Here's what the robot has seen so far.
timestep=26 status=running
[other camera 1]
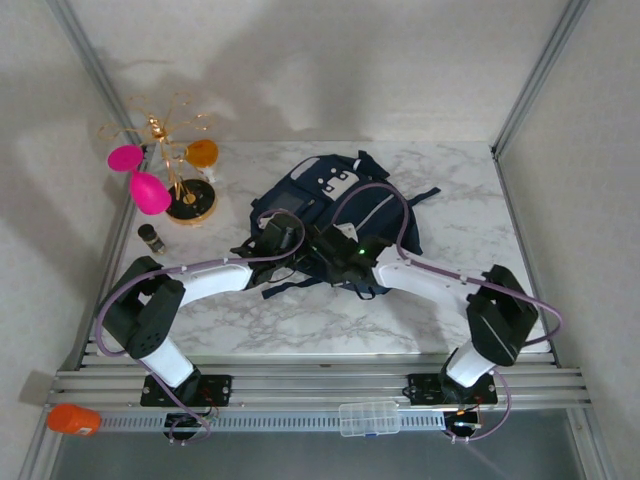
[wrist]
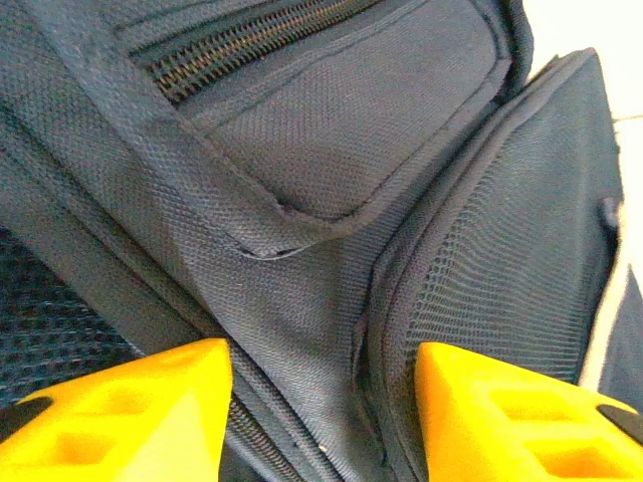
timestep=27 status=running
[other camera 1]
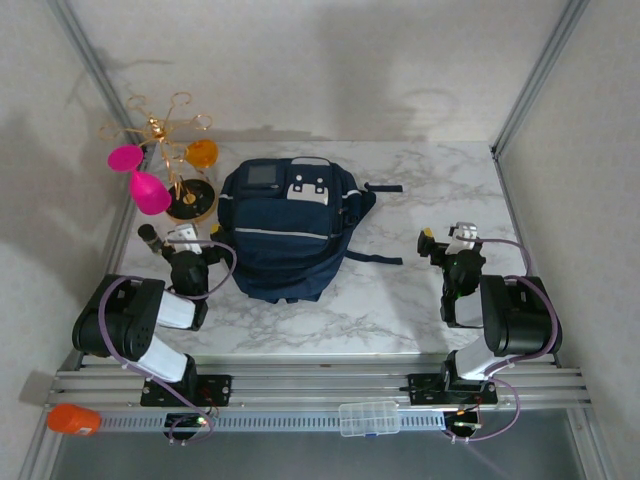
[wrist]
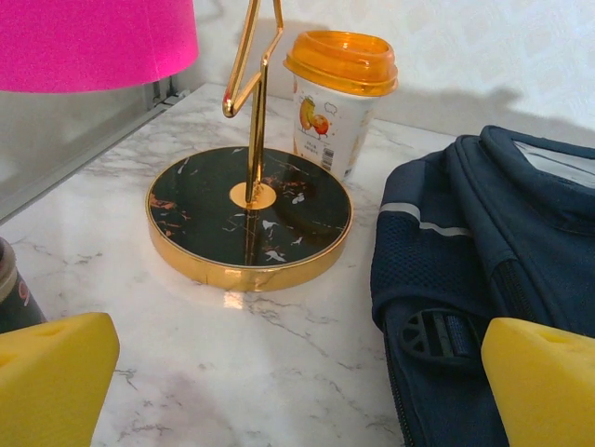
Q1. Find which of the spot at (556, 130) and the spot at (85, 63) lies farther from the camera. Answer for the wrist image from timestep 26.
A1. The spot at (556, 130)

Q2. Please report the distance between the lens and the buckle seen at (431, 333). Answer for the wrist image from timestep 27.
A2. 17.7 centimeters

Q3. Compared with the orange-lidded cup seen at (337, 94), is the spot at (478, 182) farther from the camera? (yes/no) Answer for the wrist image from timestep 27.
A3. No

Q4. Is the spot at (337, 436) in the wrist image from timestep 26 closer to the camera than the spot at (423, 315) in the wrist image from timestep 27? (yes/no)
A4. Yes

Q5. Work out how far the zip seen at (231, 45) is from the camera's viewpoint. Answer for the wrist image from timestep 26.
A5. 8.8 centimeters

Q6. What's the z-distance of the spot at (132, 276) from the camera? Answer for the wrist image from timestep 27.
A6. 23.0 centimeters

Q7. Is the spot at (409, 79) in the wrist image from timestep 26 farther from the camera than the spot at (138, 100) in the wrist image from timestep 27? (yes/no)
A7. No

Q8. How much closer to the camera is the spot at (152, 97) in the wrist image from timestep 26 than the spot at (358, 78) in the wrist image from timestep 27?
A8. 20.2 centimeters

